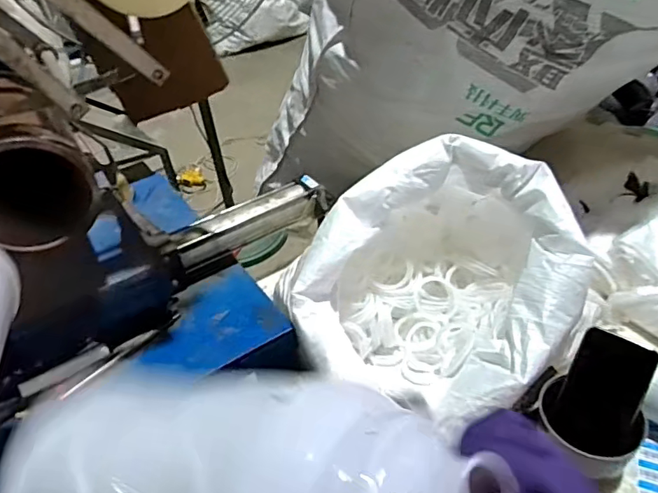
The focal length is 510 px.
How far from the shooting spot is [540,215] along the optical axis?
0.646m

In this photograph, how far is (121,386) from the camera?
0.442m

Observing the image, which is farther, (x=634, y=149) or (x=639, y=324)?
(x=634, y=149)

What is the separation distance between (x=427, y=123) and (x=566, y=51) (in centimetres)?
24.6

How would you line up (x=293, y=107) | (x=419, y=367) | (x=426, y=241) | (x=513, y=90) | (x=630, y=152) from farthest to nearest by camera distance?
(x=293, y=107)
(x=630, y=152)
(x=513, y=90)
(x=426, y=241)
(x=419, y=367)

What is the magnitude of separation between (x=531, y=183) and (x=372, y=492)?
0.528 m

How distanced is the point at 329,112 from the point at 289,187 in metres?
0.231

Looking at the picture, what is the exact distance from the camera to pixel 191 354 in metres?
0.719

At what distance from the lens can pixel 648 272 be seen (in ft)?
2.372

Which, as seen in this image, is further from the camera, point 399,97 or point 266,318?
point 399,97

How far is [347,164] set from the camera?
3.388 ft

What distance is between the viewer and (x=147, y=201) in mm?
1044

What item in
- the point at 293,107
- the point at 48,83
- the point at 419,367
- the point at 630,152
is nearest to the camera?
the point at 48,83

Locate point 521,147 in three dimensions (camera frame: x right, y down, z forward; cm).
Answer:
(37.7, -19.3, 100.1)

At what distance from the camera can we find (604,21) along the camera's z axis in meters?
0.733

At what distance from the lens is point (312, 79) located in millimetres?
1040

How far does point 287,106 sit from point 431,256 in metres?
0.561

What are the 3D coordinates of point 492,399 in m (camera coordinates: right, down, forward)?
(0.183, 0.172, 0.572)

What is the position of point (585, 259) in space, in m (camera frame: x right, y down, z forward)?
(0.296, 0.015, 0.589)

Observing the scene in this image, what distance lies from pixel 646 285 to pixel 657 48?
0.382 metres

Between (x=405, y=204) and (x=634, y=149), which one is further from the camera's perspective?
(x=634, y=149)

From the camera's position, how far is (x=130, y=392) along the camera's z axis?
0.432m

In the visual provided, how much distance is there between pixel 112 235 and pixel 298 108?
1.725 feet
